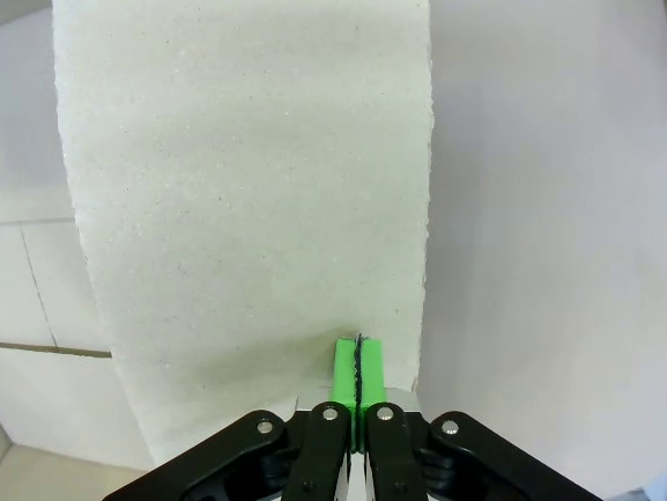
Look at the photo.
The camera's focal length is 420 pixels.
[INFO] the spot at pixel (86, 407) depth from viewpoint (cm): 26.2
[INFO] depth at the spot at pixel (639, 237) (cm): 21.7
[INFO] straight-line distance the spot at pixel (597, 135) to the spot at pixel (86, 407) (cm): 38.4
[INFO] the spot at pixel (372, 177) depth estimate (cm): 12.6
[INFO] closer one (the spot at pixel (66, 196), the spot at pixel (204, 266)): spot at pixel (204, 266)
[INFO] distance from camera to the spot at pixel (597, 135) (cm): 19.6
